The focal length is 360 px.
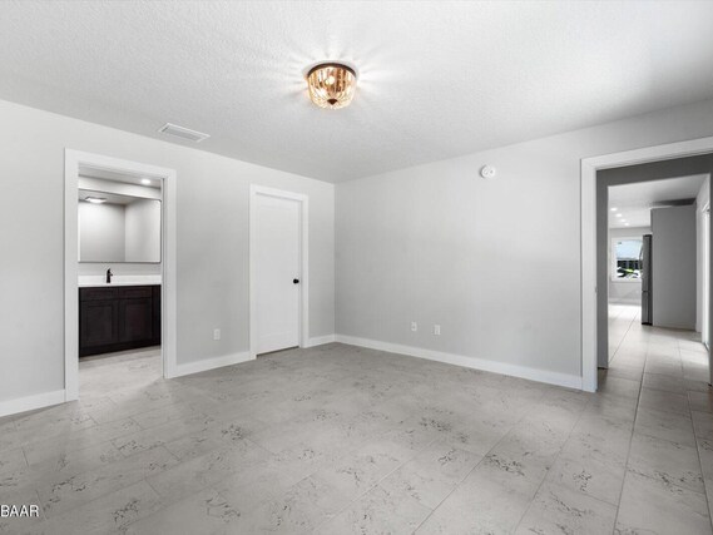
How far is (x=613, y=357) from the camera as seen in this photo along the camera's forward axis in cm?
483

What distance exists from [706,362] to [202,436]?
222 inches

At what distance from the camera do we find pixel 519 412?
2.90 m

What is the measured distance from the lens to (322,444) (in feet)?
7.65

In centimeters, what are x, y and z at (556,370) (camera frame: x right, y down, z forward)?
(196, 101, 361)

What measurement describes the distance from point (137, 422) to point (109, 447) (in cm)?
37

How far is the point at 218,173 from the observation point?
13.4 feet

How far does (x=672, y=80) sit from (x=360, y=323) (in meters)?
4.03

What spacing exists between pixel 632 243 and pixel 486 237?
1113 cm

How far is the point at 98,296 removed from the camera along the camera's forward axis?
4435 millimetres

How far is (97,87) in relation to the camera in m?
2.48

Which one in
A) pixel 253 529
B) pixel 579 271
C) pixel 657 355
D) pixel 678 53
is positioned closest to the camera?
pixel 253 529

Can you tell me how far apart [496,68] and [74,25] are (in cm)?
248

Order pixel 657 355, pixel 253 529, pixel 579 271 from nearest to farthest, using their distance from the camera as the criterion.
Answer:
pixel 253 529 < pixel 579 271 < pixel 657 355

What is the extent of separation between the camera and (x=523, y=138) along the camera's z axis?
3.69 metres

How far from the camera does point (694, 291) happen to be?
686 centimetres

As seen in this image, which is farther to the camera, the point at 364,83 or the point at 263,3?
the point at 364,83

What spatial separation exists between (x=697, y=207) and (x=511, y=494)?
24.5 feet

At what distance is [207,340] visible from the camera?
3985 mm

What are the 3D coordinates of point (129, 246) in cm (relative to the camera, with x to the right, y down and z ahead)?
(-336, -32, 515)

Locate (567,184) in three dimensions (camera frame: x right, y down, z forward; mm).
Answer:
(2024, -800, 3559)

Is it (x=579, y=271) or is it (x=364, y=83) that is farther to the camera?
(x=579, y=271)

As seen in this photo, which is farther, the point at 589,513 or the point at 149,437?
the point at 149,437
